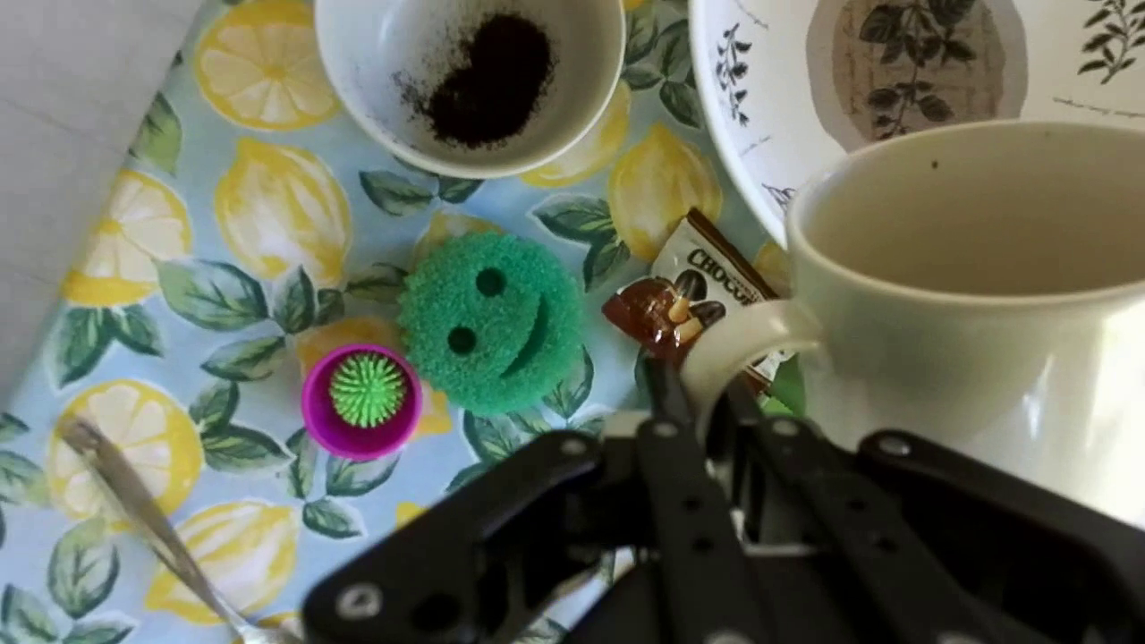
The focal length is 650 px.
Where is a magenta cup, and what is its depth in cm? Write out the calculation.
Location: (313, 416)
Edges: (301, 402), (421, 402)
Apparent size = 421 - 301 = 120 px
True size: about 5.9 cm
Distance from the camera = focal length * true size / apparent size = 650 * 5.9 / 120 = 32.0 cm
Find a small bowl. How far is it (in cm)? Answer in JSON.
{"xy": [385, 54], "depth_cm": 35.1}
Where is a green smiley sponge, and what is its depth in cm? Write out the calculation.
Location: (492, 322)
Edges: (429, 257), (556, 385)
Apparent size = sqrt((556 - 429)^2 + (385 - 257)^2) = 180 px
True size: about 9.5 cm
Distance from the camera = focal length * true size / apparent size = 650 * 9.5 / 180 = 34.3 cm
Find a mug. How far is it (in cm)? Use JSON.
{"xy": [948, 385], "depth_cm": 12.9}
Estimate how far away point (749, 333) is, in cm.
15.5
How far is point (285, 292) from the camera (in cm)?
36.1
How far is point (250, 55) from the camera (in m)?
0.356
